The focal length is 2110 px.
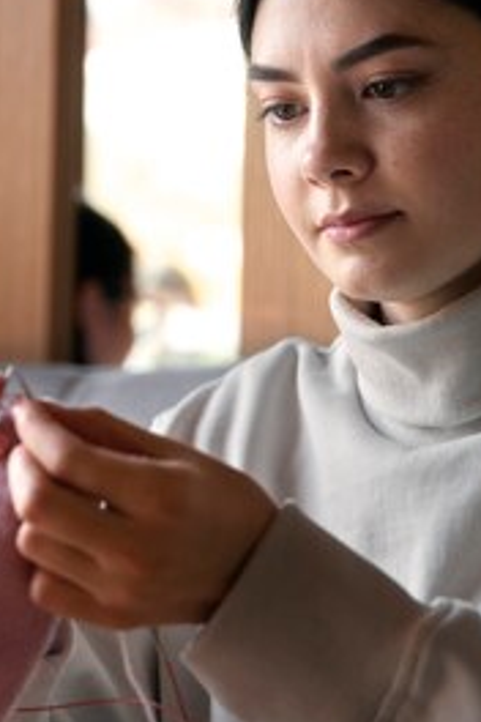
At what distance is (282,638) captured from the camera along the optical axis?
854 mm

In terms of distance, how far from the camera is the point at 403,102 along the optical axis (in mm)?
1242

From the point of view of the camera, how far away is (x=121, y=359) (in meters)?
2.01

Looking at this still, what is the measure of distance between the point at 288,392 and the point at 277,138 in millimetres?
204

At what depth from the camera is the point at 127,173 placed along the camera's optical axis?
79.2 inches

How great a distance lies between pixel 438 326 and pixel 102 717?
329 mm

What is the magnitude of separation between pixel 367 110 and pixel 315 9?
71 mm

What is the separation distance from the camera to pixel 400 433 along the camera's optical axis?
4.31ft

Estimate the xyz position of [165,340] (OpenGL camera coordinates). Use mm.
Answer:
(-70, 19, -1959)

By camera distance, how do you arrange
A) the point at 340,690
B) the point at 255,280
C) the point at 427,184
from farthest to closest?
1. the point at 255,280
2. the point at 427,184
3. the point at 340,690

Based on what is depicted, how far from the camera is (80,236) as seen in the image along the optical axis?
205 centimetres

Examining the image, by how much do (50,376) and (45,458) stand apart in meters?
0.96

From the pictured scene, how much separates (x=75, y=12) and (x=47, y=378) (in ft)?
1.33

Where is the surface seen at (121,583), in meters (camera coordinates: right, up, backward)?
(-0.05, -0.09, -0.88)

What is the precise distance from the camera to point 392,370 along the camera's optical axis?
129 cm

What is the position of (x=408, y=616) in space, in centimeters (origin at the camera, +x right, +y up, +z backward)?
(7, -10, -86)

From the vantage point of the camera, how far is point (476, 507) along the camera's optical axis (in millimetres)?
1237

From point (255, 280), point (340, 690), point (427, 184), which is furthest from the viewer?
point (255, 280)

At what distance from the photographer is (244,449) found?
139cm

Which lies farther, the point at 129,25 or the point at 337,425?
the point at 129,25

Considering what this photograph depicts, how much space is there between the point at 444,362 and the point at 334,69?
185 millimetres

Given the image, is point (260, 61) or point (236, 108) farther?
point (236, 108)
